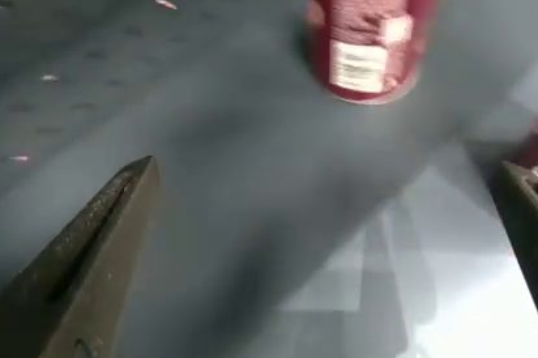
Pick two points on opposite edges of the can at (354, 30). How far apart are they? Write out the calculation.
Physical size: about 6.3 cm
Opposite edges: (310, 30), (428, 30)
Size in pixels = 428 - 310 = 118 px
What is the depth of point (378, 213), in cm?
22.9
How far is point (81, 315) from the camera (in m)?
0.079
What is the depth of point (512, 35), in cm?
27.9
